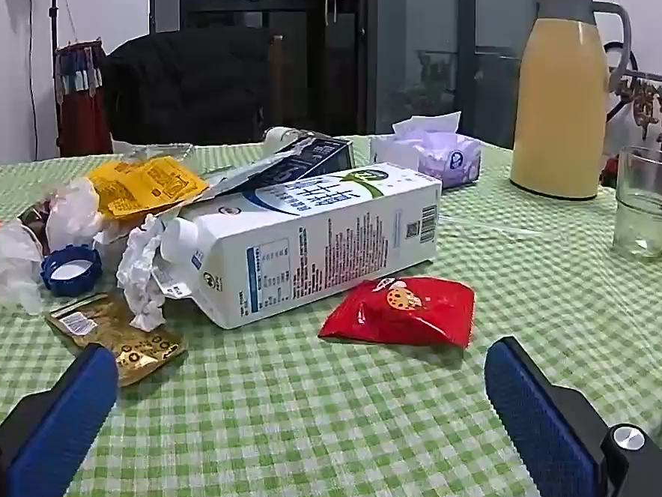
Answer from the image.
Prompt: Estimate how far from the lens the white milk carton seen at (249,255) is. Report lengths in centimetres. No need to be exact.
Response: Its depth is about 29 centimetres.

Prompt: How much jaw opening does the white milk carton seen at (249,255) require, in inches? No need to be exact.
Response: Just about 3 inches.

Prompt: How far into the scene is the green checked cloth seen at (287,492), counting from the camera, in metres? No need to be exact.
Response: Somewhere near 0.18 metres.

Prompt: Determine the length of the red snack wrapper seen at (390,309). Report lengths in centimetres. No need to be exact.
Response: Approximately 9 centimetres.

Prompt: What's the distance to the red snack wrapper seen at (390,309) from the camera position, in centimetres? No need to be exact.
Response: Close to 28 centimetres.

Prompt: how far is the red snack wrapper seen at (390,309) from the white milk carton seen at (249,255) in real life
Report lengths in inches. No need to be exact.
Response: Somewhere around 4 inches.

